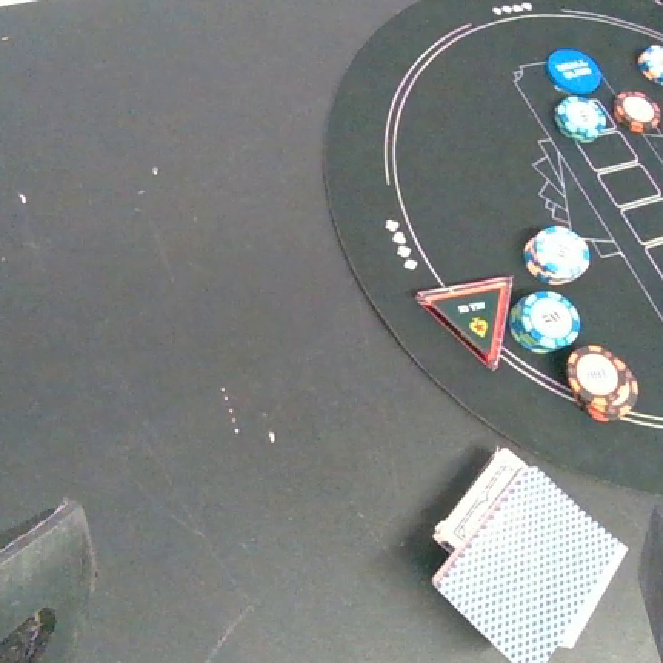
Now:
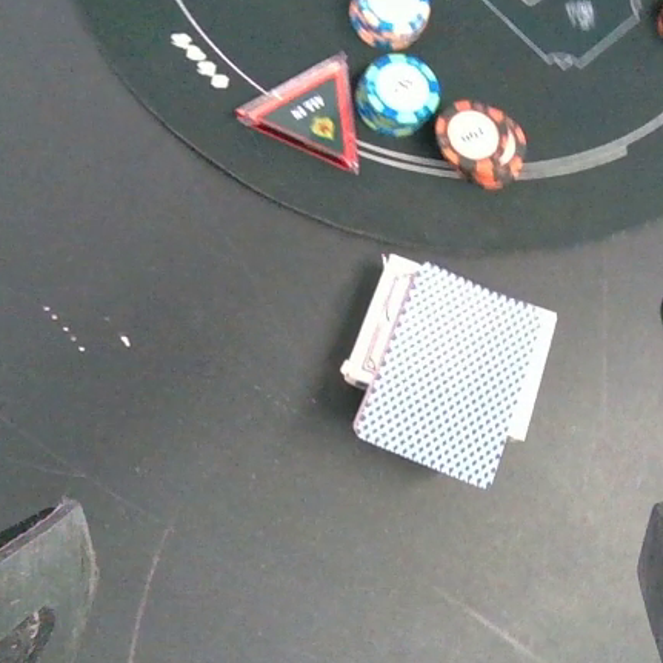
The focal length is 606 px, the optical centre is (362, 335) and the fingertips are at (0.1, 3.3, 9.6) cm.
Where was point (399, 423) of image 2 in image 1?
[475, 591]
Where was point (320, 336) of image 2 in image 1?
[424, 491]
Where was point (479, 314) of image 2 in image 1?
[565, 524]
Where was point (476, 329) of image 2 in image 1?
[559, 536]
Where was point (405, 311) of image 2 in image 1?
[506, 499]
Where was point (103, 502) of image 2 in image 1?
[208, 562]
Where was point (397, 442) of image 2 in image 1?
[468, 607]
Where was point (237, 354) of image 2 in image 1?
[353, 481]
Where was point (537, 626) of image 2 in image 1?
out of view
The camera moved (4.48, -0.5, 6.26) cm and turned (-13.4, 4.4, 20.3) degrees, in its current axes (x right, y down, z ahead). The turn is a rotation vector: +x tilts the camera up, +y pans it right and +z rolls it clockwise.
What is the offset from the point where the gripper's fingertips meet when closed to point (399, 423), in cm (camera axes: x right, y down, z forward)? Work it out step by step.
Same point in image 1: (475, 591)
Lens distortion: small
Corrected for the turn = (475, 591) rotated by (13.4, -4.4, -20.3) degrees = (475, 395)
Parallax in x = 475 - 399 = 76 px
Pixels from centre = 475 - 362 = 113 px
Depth = (focal length * move right - pixels from centre * move ahead) / parallax = (606 * 4.48 - 113 * 6.26) / 76 = (2714.88 - 707.38) / 76 = 2007.5 / 76 = 26.4 cm
Right of the camera = (x - centre x) * depth / focal length = (399 - 362) * 26.4 / 606 = 1.6 cm
Down from the camera = (y - centre y) * depth / focal length = (423 - 335) * 26.4 / 606 = 3.8 cm
Offset = (right, down, depth) - fingertips = (1.6, 3.8, 26.4) - (0.1, 3.3, 9.6) = (1.5, 0.5, 16.8) cm
Is that point where the fingertips would close? no
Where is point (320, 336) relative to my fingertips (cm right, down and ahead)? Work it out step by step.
Same point in image 1: (424, 491)
Lens distortion: small
Corrected for the turn = (424, 491) rotated by (13.4, -4.4, -20.3) degrees = (401, 326)
Parallax in x = 401 - 320 = 81 px
Pixels from centre = 401 - 362 = 39 px
Depth = (focal length * move right - pixels from centre * move ahead) / parallax = (606 * 4.48 - 39 * 6.26) / 81 = (2714.88 - 244.14) / 81 = 2470.74 / 81 = 30.5 cm
Right of the camera = (x - centre x) * depth / focal length = (320 - 362) * 30.5 / 606 = -2.1 cm
Down from the camera = (y - centre y) * depth / focal length = (336 - 335) * 30.5 / 606 = 0.1 cm
Offset = (right, down, depth) - fingertips = (-2.1, 0.1, 30.5) - (0.1, 3.3, 9.6) = (-2.2, -3.2, 20.9) cm
Is that point where the fingertips would close? no
